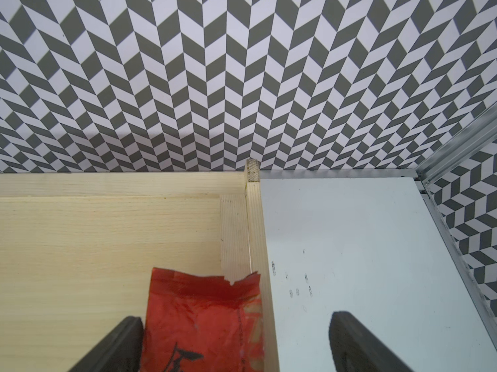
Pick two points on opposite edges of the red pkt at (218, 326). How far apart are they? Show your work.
Physical size ≈ 4.5 cm
Opposite edges: (145, 326), (263, 326)
Size in pixels = 263 - 145 = 118 px
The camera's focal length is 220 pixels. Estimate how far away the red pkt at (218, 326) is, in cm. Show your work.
Depth = focal length * physical size / size in pixels = 220 * 4.5 / 118 = 8.4 cm
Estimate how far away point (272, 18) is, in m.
0.240
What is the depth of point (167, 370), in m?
0.077
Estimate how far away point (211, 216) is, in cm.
15.7
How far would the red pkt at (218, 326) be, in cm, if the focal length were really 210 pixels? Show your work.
Depth = focal length * physical size / size in pixels = 210 * 4.5 / 118 = 8.0 cm
